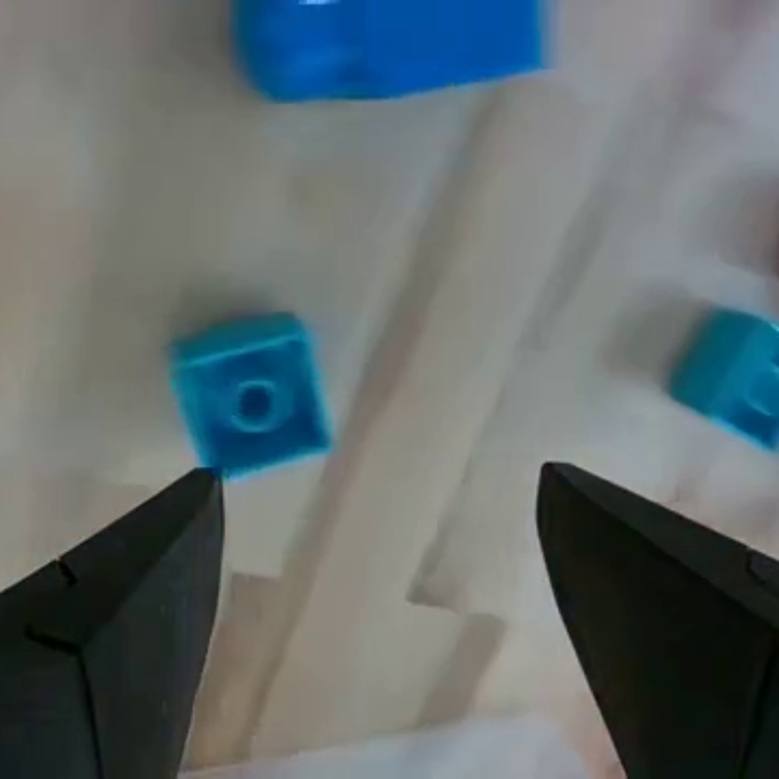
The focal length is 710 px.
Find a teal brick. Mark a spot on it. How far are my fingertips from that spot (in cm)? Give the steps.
Where the fingertips would meet: at (399, 505), depth: about 10.9 cm
Teal brick: at (254, 397), depth: about 16.7 cm
Ahead = object depth - fingertip depth = 16.7 - 10.9 = 5.8 cm
Right of the fingertips: about -2.9 cm
Down from the fingertips: about -1.6 cm
Straight-line distance = sqrt(ahead^2 + right^2 + down^2) = sqrt(5.8^2 + (-2.9)^2 + (-1.6)^2) = 6.7 cm
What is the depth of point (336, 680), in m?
0.231
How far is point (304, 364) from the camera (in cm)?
16.5
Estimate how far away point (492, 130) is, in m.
0.180
